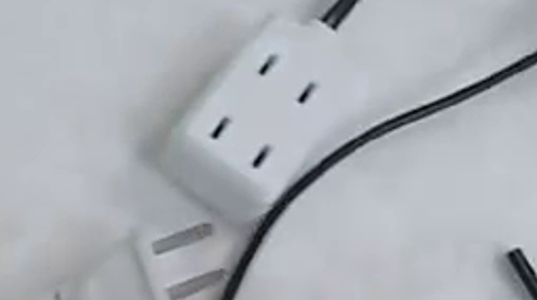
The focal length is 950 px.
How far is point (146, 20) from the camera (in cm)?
25.9
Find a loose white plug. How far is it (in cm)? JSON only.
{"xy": [159, 277], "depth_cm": 23.2}
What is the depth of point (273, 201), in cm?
24.2
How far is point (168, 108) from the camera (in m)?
0.253
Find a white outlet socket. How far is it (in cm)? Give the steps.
Pixel: (256, 117)
Opposite edges: (193, 194), (338, 34)
Size in the image = sqrt((338 - 193)^2 + (194 - 34)^2) = 216 px
Physical size ≈ 5.7 cm
Depth = focal length * physical size / size in the image = 950 * 5.7 / 216 = 25.1 cm
